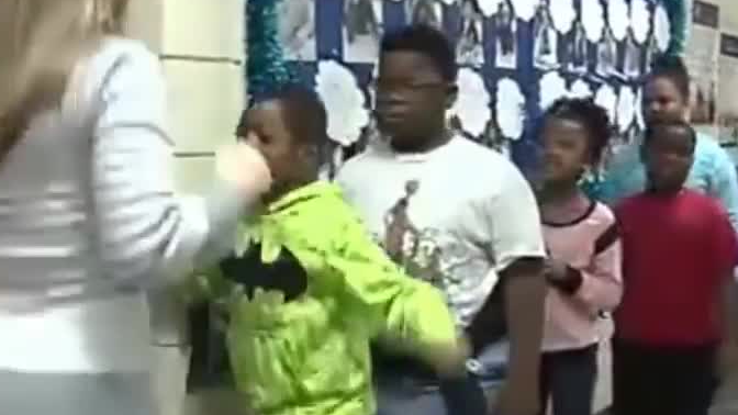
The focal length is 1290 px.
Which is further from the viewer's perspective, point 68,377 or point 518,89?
point 518,89

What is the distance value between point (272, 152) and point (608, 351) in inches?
111

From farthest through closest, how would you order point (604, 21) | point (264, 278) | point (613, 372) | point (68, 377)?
point (604, 21) > point (613, 372) > point (264, 278) > point (68, 377)

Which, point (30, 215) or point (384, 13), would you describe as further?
point (384, 13)

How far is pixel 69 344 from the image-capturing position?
4.93 ft

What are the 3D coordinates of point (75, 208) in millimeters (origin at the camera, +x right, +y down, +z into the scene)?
(-347, 0, 1504)

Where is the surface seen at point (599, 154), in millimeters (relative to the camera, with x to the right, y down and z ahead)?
(678, -156, 3843)

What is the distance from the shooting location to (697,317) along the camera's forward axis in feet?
12.1

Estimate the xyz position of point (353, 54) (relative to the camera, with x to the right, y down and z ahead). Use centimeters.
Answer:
(-4, -40, 334)

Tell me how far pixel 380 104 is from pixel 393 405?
2.03 feet

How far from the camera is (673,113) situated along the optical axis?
4089mm

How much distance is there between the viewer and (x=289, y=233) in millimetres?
2419

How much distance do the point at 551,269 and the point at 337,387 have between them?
998mm

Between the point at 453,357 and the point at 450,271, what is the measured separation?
0.86 ft

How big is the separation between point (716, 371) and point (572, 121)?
2.99 ft

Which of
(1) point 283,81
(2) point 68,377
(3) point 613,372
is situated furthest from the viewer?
(3) point 613,372

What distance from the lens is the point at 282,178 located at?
2.45 meters

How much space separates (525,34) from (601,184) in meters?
0.68

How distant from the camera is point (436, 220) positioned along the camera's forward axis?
260 centimetres

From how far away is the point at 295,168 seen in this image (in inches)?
97.1

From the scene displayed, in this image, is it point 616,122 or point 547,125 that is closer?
point 547,125

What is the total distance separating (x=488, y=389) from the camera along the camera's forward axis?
2764mm

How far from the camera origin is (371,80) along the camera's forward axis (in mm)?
3401
